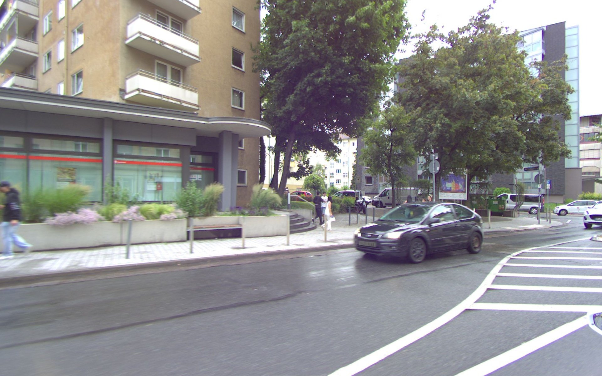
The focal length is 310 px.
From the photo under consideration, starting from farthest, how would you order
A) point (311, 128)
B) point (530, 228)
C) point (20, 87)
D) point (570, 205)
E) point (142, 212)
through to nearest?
point (570, 205), point (311, 128), point (530, 228), point (20, 87), point (142, 212)

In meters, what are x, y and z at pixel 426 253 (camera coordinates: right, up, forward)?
(3.06, -1.49, 7.64)

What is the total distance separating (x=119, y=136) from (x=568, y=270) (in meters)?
15.3

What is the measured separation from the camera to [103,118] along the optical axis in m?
12.4

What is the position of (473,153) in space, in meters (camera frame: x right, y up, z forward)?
(10.00, 2.11, 18.17)

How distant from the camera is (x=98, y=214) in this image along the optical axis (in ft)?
30.5

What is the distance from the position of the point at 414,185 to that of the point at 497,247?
72.4ft

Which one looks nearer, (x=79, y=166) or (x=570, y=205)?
(x=79, y=166)

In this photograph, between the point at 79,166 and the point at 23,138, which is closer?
the point at 23,138

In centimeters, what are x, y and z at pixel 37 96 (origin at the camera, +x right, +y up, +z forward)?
(-934, 316, 1083)

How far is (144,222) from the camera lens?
383 inches

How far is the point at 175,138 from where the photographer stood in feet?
46.3

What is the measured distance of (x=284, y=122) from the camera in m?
20.9

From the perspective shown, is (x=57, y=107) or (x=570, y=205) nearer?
(x=57, y=107)

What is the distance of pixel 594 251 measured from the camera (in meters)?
8.31

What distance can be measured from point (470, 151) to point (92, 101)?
1856 centimetres

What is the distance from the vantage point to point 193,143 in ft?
47.6

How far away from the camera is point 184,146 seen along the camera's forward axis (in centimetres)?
1449

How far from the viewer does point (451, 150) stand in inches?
690

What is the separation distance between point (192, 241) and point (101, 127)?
6756mm

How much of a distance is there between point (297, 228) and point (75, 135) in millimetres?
9680

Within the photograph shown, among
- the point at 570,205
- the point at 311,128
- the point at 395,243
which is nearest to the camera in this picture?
the point at 395,243

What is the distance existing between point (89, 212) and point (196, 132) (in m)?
7.84
